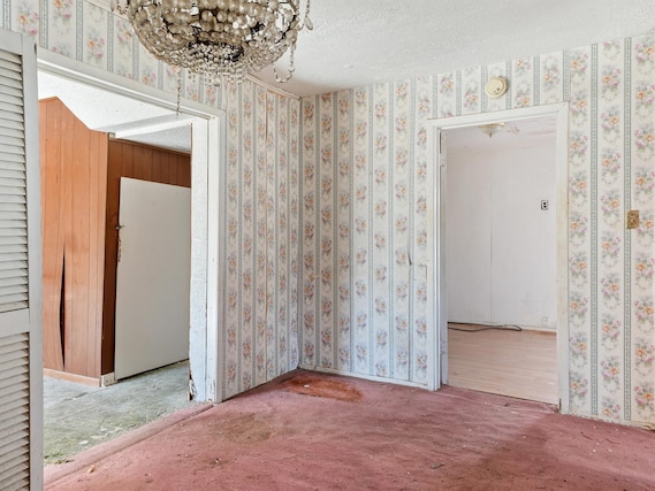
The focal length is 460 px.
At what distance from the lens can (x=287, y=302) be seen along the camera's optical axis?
12.4ft

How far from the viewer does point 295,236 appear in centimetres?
388

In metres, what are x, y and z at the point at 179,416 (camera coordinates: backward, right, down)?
(-2.83, -0.93, 1.07)

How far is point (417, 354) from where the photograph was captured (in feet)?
11.3

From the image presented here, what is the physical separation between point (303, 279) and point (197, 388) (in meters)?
1.25

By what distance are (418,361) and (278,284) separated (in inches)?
48.6

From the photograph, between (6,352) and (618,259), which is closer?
(6,352)

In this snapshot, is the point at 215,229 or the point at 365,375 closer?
the point at 215,229

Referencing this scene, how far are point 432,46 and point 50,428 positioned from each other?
10.7ft

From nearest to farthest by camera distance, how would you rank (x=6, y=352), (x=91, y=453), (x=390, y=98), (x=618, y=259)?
(x=6, y=352) < (x=91, y=453) < (x=618, y=259) < (x=390, y=98)

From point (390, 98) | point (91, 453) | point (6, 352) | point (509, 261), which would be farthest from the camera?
point (509, 261)

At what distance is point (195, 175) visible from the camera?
10.3ft

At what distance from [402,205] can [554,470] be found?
1.94 meters

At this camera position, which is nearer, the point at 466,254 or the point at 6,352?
the point at 6,352

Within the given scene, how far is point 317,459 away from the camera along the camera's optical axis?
91.2 inches

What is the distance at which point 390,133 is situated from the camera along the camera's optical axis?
139 inches

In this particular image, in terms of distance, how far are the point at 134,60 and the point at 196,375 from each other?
2.02 m

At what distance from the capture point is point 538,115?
10.00ft

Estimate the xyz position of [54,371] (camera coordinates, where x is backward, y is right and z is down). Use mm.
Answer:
(-3634, -2201, 1021)

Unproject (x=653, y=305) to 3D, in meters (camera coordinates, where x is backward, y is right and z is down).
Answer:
(-2.72, 1.89, 0.35)

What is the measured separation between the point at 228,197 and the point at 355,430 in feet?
5.61

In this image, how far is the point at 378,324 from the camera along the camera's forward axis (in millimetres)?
3597

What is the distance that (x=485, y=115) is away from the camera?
321cm
